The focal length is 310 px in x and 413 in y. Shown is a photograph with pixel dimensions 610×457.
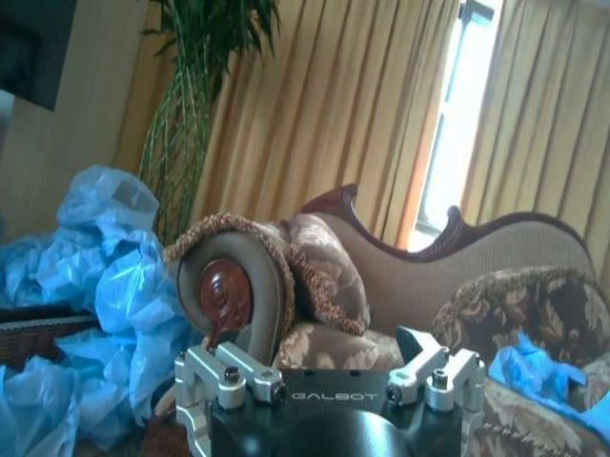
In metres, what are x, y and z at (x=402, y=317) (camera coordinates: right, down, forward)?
(0.450, 0.311, 1.500)

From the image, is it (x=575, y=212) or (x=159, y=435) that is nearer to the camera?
(x=159, y=435)

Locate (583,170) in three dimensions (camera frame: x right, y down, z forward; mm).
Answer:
(1971, -328, 2214)

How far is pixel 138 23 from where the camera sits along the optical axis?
6.857 ft

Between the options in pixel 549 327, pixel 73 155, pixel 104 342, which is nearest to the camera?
pixel 104 342

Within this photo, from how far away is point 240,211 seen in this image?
203.6cm

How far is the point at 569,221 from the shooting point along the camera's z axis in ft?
7.293

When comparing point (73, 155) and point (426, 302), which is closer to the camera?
point (426, 302)

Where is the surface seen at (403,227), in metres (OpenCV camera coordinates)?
(0.640, -0.025, 2.111)

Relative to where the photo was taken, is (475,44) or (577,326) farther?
(475,44)

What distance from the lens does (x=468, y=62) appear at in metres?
2.431

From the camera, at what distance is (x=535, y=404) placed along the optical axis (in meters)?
0.884

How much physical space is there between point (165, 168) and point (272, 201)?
0.699 meters

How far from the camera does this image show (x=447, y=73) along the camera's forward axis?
2321 millimetres

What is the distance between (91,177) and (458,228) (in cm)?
176.2

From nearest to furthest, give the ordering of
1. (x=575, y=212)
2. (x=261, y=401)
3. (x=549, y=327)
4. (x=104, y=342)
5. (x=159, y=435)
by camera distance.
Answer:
(x=261, y=401)
(x=159, y=435)
(x=104, y=342)
(x=549, y=327)
(x=575, y=212)

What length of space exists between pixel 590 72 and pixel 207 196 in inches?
110.40

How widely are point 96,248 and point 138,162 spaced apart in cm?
105.8

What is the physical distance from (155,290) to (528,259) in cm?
178.1

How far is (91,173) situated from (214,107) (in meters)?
1.052

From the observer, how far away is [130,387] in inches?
35.82

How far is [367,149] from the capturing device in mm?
2212

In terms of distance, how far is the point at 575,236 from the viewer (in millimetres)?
1727
